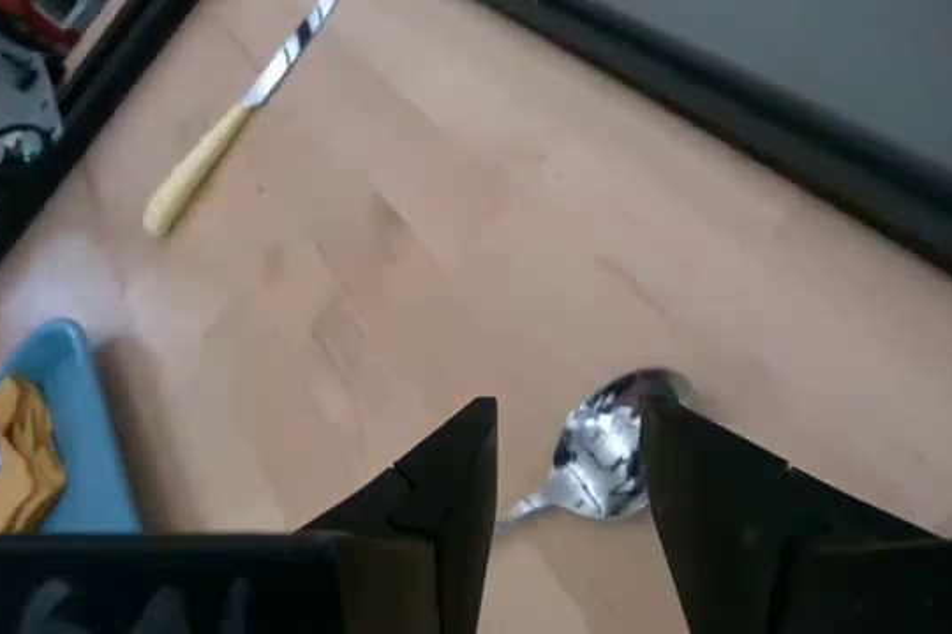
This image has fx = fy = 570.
Query: If the robot clears objects from right to left in the image, which does it pick first, the spoon near column 593, row 485 or the knife near column 170, row 199?
Result: The spoon.
Query: After rotating the photo 90 degrees counterclockwise, is the knife near column 170, row 199 lower or higher than the spoon near column 593, row 485?
Result: Lower.
Query: If a ripple spread out evenly in all directions from the camera, which object would it pass first, the spoon near column 593, row 485 or the knife near column 170, row 199?
Result: The spoon.
